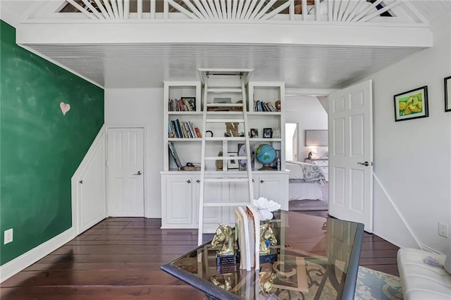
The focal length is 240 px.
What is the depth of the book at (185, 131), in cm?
362.1
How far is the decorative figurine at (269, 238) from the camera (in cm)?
135.4
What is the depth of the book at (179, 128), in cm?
360.5
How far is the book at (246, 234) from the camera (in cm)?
121.2
